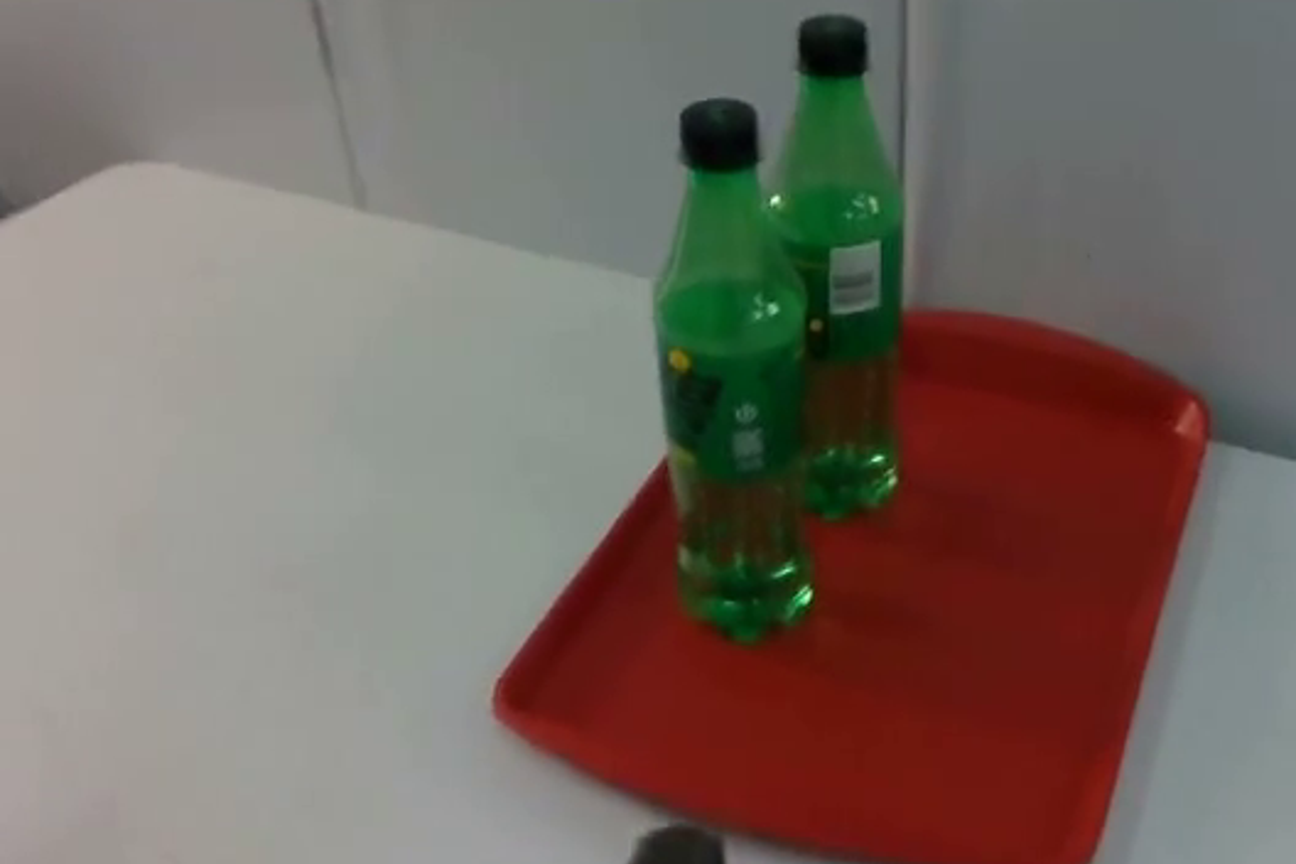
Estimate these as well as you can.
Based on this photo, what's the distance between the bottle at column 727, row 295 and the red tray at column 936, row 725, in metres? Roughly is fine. 0.20 metres
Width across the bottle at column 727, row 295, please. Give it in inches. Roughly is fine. 2 inches
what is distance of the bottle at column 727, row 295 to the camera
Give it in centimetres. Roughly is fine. 57 centimetres
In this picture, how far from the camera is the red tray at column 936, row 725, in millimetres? 627 millimetres
